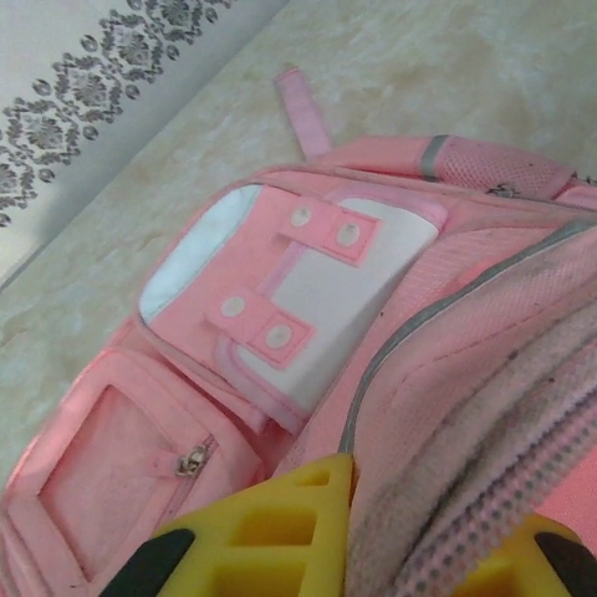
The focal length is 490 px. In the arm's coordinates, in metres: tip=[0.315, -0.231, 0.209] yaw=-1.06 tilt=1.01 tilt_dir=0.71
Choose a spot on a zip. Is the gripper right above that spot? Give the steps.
Zip: pixel (501, 504)
Spot straight below the gripper: (472, 549)
Gap right in the image ~ 0.026 m
Gap up in the image ~ -0.009 m (measured parallel to the ground, though from here the point appears above the landing spot)
Image right, in the arm's axes = (cos(yaw), sin(yaw)) = (cos(-1.06), sin(-1.06)) = (0.489, -0.872)
Image up, in the arm's axes = (-sin(yaw), cos(yaw)) = (0.872, 0.489)
Move = gap right * image right + gap up * image up = 0.026 * (0.489, -0.872) + (-0.009) * (0.872, 0.489) = (0.005, -0.027) m
Goal = tip + move = (0.315, -0.231) + (0.005, -0.027) = (0.320, -0.258) m
Length of the move = sqrt(0.005**2 + (-0.027)**2) = 0.027 m
Lined up (within 0.02 m)? 0.027 >= 0.02, so no
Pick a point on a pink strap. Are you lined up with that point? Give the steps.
Pink strap: pixel (297, 98)
Spot straight below the gripper: (472, 549)
Gap right in the image ~ -0.124 m
Gap up in the image ~ 0.390 m
Image right, in the arm's axes = (cos(yaw), sin(yaw)) = (cos(-1.06), sin(-1.06)) = (0.489, -0.872)
Image up, in the arm's axes = (-sin(yaw), cos(yaw)) = (0.872, 0.489)
Move = gap right * image right + gap up * image up = -0.124 * (0.489, -0.872) + 0.390 * (0.872, 0.489) = (0.279, 0.299) m
Goal = tip + move = (0.315, -0.231) + (0.279, 0.299) = (0.594, 0.068) m
Length of the move = sqrt(0.279**2 + 0.299**2) = 0.409 m
Lined up (within 0.02 m)? 0.409 >= 0.02, so no
